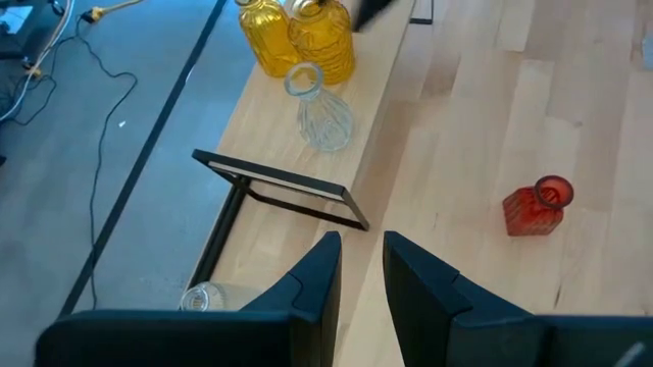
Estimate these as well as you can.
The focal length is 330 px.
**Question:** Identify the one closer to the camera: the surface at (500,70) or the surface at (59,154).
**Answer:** the surface at (500,70)

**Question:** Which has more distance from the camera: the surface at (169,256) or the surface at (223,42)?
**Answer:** the surface at (223,42)

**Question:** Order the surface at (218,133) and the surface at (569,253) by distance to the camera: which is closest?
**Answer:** the surface at (569,253)

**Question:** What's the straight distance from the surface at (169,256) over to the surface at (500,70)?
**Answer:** 1.51 metres

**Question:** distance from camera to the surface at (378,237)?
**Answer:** 0.49 metres

